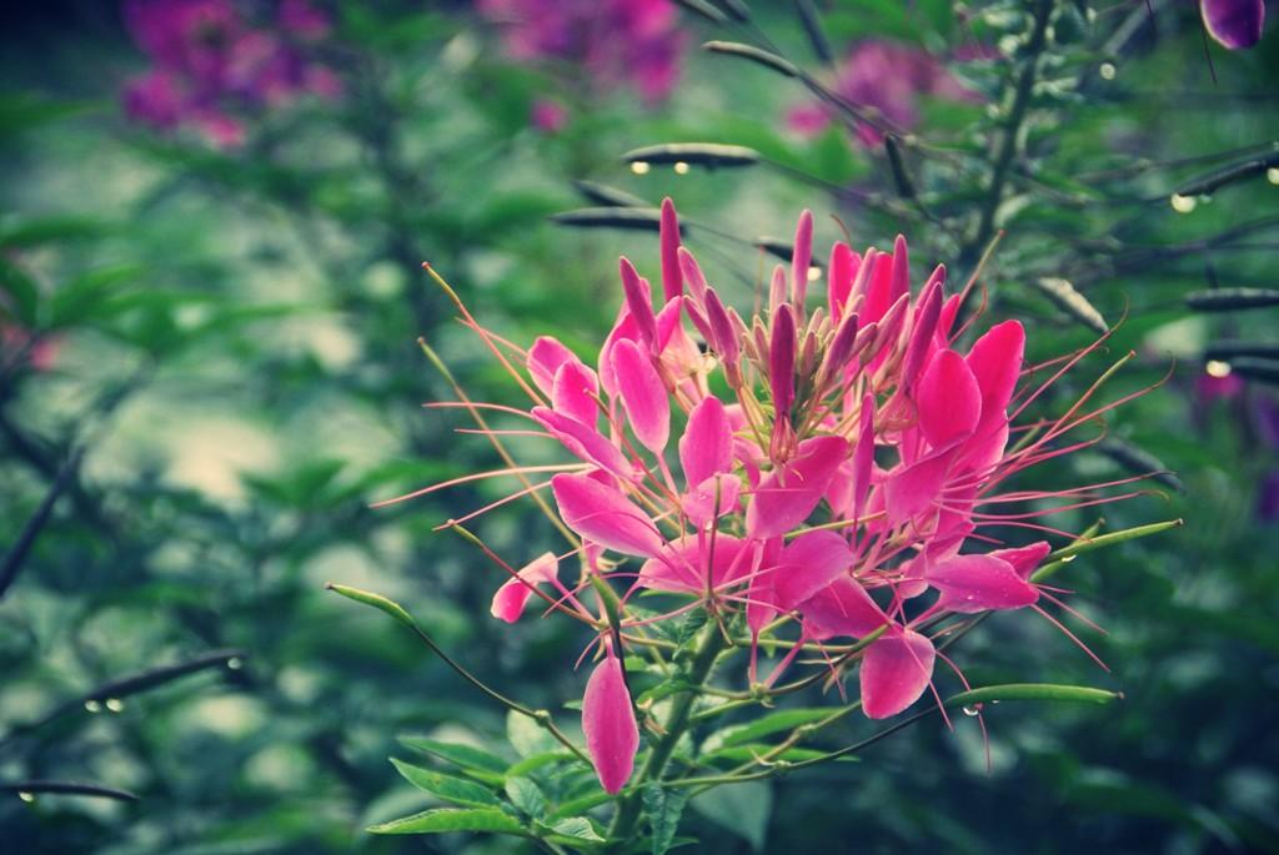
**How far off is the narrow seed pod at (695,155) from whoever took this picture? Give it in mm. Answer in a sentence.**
The depth of the narrow seed pod at (695,155) is 300 millimetres.

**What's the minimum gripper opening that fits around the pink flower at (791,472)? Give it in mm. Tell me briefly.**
The pink flower at (791,472) is approximately 123 millimetres in width.

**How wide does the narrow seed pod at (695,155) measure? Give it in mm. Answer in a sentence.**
In reality, the narrow seed pod at (695,155) is 5 millimetres wide.

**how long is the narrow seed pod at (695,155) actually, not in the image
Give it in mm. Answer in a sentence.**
The true length of the narrow seed pod at (695,155), not its pixel size, is 30 millimetres.

